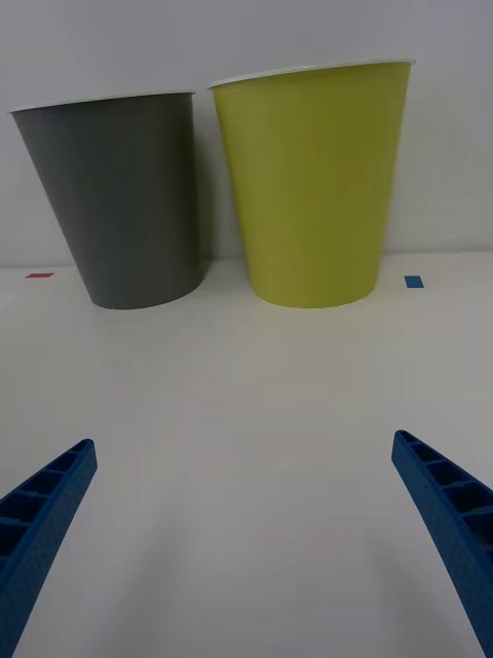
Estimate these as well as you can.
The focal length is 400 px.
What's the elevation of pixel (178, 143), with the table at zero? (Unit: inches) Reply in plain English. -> Pixel (178, 143) is 7.0 inches above the table.
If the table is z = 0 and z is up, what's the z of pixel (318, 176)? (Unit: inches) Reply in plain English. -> Pixel (318, 176) is 5.6 inches above the table.
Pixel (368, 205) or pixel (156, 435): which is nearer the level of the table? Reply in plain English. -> The one that's lower is pixel (156, 435).
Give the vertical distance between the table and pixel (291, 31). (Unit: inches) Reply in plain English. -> Pixel (291, 31) is 10.9 inches above the table.
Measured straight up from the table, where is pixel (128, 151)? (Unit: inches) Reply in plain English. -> Relative to the table, the height of pixel (128, 151) is 7.1 inches.
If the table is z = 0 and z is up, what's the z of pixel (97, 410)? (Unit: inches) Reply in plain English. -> Relative to the table, the height of pixel (97, 410) is 0.0 inches.
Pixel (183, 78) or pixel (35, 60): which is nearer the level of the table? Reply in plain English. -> The one that's lower is pixel (183, 78).
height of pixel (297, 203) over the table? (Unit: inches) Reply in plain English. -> Pixel (297, 203) is 4.7 inches above the table.
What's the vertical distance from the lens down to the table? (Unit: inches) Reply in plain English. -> The lens's height over the table is 8.2 inches.
